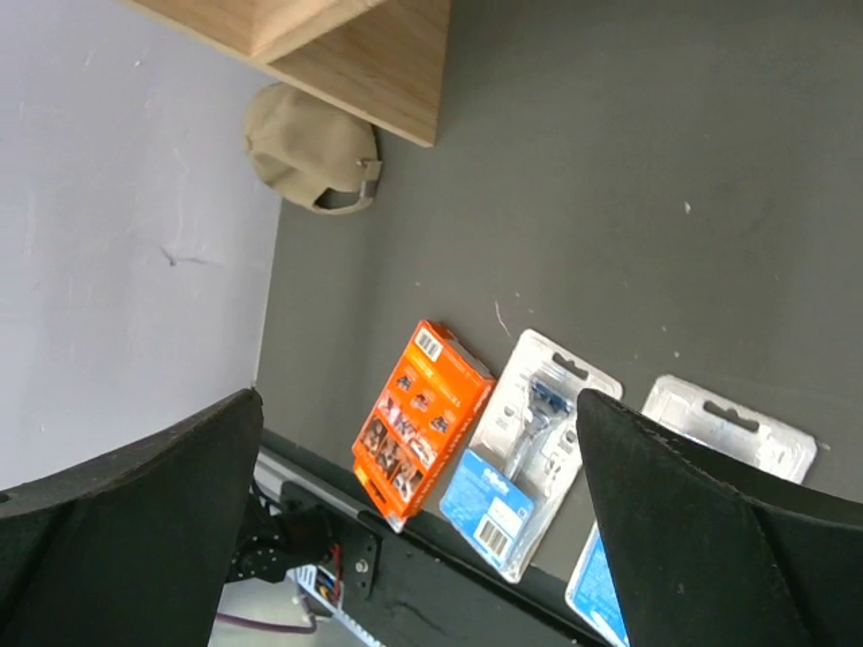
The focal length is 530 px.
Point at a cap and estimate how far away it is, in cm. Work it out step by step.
Pixel: (313, 166)
Edge pixels: (245, 121), (376, 184)
Size in the image = sqrt((376 - 245)^2 + (184 - 121)^2) = 145 px
Real size: about 16.7 cm
Depth = focal length * real size / size in the image = 530 * 16.7 / 145 = 61.0 cm
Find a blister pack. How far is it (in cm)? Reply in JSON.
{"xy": [531, 452], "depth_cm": 44.5}
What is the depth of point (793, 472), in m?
0.320
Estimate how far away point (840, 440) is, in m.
0.309
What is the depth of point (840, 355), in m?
0.312
